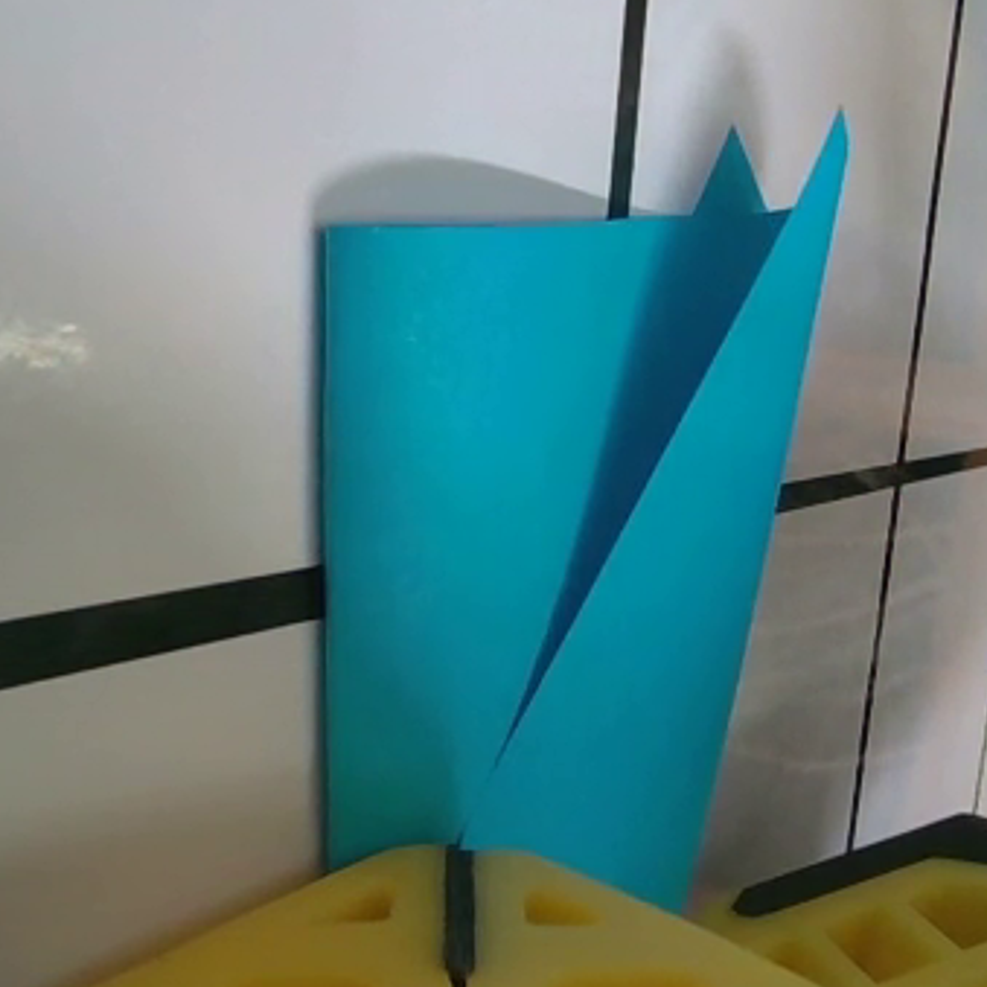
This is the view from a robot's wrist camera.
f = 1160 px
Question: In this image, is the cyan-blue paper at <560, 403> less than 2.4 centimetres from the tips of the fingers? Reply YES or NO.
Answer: NO

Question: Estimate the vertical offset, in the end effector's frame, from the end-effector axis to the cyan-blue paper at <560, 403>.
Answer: up by 3.5 centimetres

